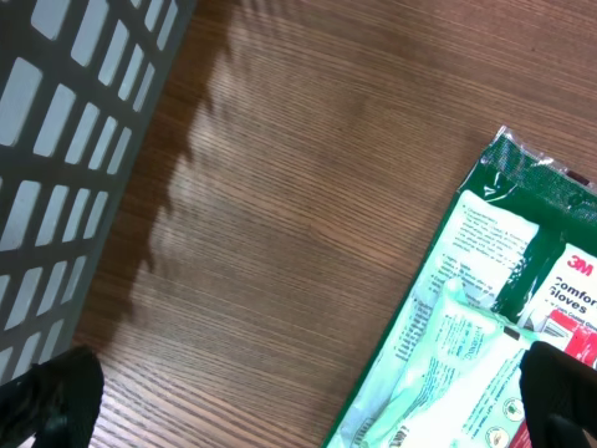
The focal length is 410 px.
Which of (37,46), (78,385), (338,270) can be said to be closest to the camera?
(78,385)

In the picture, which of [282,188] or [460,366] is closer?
[460,366]

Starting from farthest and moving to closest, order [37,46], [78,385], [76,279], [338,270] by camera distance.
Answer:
[338,270] > [76,279] > [37,46] > [78,385]

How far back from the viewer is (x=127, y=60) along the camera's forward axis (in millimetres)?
191

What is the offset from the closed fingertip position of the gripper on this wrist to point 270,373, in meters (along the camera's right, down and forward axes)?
(-0.020, 0.065, 0.171)

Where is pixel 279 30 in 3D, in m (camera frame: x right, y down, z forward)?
(-0.013, -0.131, 0.273)

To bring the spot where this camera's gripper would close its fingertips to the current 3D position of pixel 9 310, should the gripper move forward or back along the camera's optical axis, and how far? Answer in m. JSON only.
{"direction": "forward", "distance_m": 0.069}

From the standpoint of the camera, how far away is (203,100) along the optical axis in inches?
10.75

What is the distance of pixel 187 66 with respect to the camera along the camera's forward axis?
10.79 inches

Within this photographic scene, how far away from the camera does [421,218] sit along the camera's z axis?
26.6cm

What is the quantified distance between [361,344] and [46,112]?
0.213m

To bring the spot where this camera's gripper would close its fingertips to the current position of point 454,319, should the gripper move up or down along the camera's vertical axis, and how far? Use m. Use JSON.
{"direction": "down", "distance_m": 0.022}

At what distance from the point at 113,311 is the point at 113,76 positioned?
0.158m

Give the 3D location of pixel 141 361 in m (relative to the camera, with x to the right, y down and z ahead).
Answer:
(-0.104, 0.091, 0.270)

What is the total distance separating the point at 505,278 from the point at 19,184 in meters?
0.257

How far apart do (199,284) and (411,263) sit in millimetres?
141

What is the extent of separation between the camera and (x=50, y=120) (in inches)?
5.80

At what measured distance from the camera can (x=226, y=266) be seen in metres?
0.269

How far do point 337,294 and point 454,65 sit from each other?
173mm

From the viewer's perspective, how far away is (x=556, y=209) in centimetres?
25.1

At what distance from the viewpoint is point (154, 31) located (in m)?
0.210

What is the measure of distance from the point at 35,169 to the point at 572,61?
1.047 feet

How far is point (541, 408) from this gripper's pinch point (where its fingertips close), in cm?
4.9

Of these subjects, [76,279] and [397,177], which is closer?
[76,279]

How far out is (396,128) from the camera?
26.9 centimetres

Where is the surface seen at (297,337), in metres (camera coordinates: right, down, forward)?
(0.000, 0.075, 0.266)
